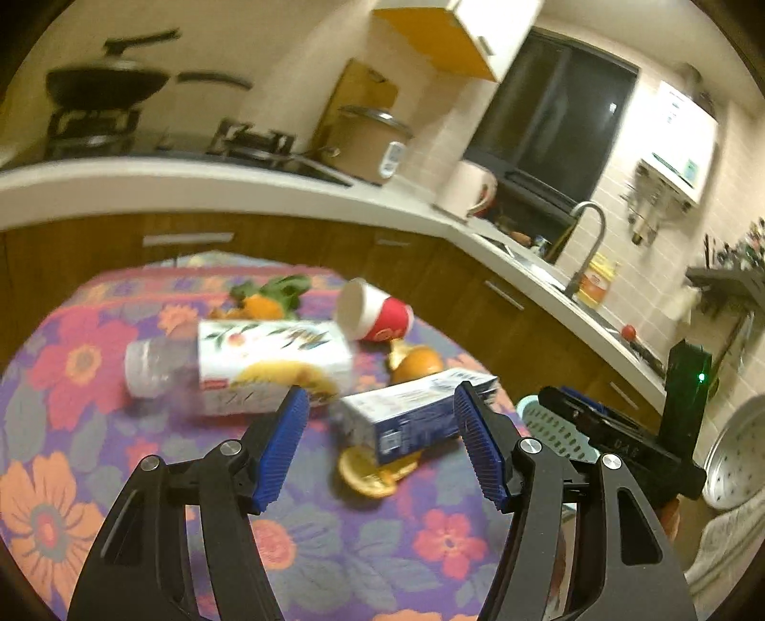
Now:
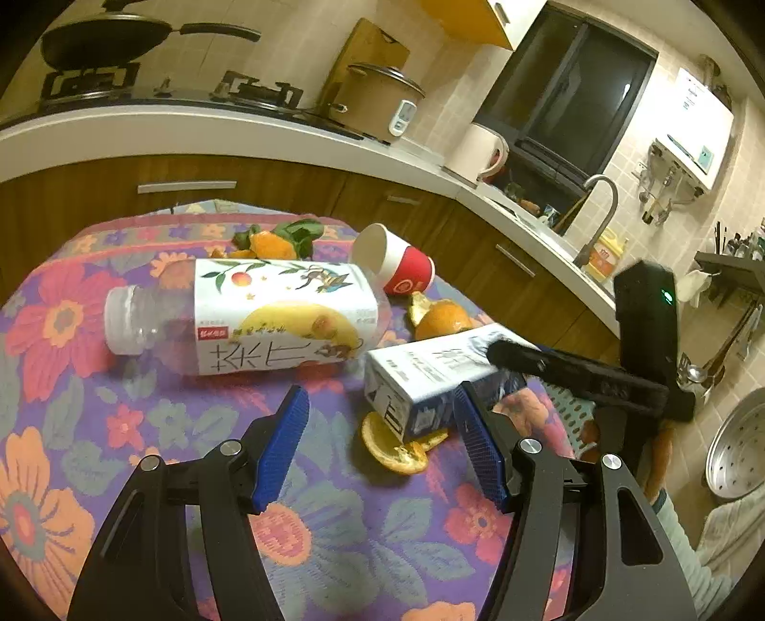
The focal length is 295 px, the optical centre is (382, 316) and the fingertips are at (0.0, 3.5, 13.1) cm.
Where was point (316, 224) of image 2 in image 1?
[304, 279]
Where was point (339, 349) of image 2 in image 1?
[320, 395]
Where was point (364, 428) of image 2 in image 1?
[342, 461]
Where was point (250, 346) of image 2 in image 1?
[246, 394]
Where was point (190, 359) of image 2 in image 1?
[197, 402]
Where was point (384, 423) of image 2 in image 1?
[359, 455]
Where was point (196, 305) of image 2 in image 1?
[201, 359]
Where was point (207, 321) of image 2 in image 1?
[210, 374]
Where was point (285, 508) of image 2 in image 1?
[275, 523]
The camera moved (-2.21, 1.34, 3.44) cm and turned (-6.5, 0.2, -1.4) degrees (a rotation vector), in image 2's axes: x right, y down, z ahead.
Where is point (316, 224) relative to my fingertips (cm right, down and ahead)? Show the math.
Match in image 1: (304, 279)
Lens distortion: too large to triangulate
Depth by eye ≈ 29.1 cm
Right of the camera ≈ -6.9 cm
Down from the camera ≈ -9.5 cm
Offset = (right, down, depth) - fingertips = (-6.9, -9.5, 29.1) - (0.0, 3.5, 13.1) = (-6.9, -13.0, 16.0) cm
Between the fingers? no
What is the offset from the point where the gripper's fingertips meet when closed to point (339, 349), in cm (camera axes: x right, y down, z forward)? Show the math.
Match in image 1: (320, 395)
Lens distortion: too large to triangulate
Depth by eye ≈ 18.8 cm
Right of the camera = (x - centre x) · depth / focal length = (339 - 382) · 18.8 / 295 = -2.7 cm
Down from the camera = (y - centre y) · depth / focal length = (349 - 316) · 18.8 / 295 = 2.1 cm
Offset = (right, down, depth) - fingertips = (-2.7, 2.1, 18.8) - (0.0, 3.5, 13.1) = (-2.7, -1.4, 5.7) cm
Between the fingers? no
